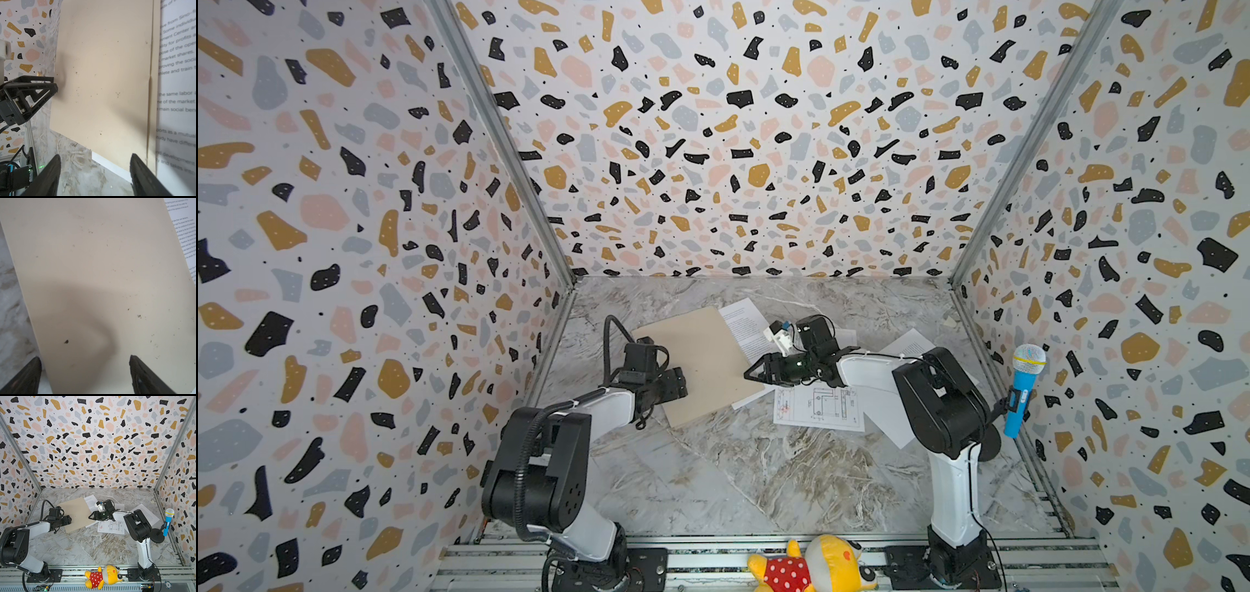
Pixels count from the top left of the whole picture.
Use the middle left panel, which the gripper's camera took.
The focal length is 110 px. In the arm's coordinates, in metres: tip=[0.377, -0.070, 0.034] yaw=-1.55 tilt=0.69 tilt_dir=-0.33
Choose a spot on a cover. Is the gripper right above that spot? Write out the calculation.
Cover: pixel (100, 274)
Spot straight below the gripper: (80, 359)
Gap right in the image ≈ 0.021 m
Gap up in the image ≈ 0.081 m
Image right, in the arm's axes = (cos(yaw), sin(yaw)) = (cos(-1.55), sin(-1.55)) = (0.021, -1.000)
Image up, in the arm's axes = (-sin(yaw), cos(yaw)) = (1.000, 0.021)
Move = gap right × image right + gap up × image up = 0.021 × (0.021, -1.000) + 0.081 × (1.000, 0.021) = (0.081, -0.019) m
Goal = tip + move = (0.377, -0.070) + (0.081, -0.019) = (0.458, -0.089) m
Length of the move = √(0.081² + (-0.019)²) = 0.083 m
Lined up (within 0.02 m)? 0.083 ≥ 0.02, so no
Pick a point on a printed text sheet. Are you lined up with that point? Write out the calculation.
Printed text sheet: pixel (195, 265)
Spot straight below the gripper: (80, 359)
Gap right in the image ≈ 0.205 m
Gap up in the image ≈ 0.120 m
Image right, in the arm's axes = (cos(yaw), sin(yaw)) = (cos(-1.55), sin(-1.55)) = (0.021, -1.000)
Image up, in the arm's axes = (-sin(yaw), cos(yaw)) = (1.000, 0.021)
Move = gap right × image right + gap up × image up = 0.205 × (0.021, -1.000) + 0.120 × (1.000, 0.021) = (0.124, -0.202) m
Goal = tip + move = (0.377, -0.070) + (0.124, -0.202) = (0.501, -0.272) m
Length of the move = √(0.124² + (-0.202)²) = 0.237 m
Lined up (within 0.02 m)? 0.237 ≥ 0.02, so no
